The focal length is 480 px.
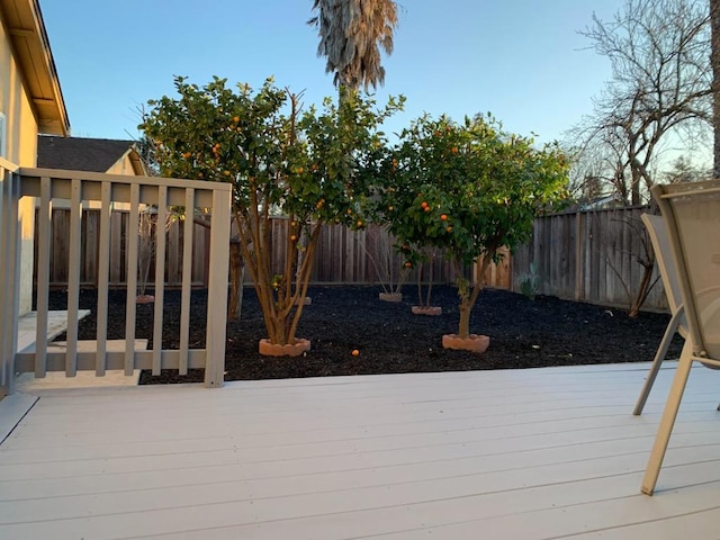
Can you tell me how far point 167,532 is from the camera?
1.21 meters

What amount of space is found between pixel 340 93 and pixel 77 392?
2.56 m

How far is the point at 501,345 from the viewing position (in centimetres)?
412

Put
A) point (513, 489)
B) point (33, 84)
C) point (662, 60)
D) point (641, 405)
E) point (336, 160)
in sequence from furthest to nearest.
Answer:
1. point (662, 60)
2. point (33, 84)
3. point (336, 160)
4. point (641, 405)
5. point (513, 489)

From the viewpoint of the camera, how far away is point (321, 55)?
1248 cm

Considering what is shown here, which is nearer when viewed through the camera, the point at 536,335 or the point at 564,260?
the point at 536,335

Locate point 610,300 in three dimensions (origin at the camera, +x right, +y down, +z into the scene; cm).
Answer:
(356, 44, 678)

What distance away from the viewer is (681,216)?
1.44 metres

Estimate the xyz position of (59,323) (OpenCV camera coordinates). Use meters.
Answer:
(-2.79, 0.49, 4.41)

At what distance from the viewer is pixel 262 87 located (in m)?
3.28

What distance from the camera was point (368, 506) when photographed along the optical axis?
1371 millimetres

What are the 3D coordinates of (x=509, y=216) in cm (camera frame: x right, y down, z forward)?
(112, -40, 359)

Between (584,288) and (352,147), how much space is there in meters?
5.42

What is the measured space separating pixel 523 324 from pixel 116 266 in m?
7.08

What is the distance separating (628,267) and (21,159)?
7.43 m

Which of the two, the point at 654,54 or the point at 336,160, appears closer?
the point at 336,160

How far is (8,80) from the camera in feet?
15.1

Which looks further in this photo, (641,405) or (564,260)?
(564,260)

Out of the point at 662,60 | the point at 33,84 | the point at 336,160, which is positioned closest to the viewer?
the point at 336,160

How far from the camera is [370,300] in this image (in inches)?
303

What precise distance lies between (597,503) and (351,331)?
11.3 ft

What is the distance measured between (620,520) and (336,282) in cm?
878

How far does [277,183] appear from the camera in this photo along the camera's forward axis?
133 inches
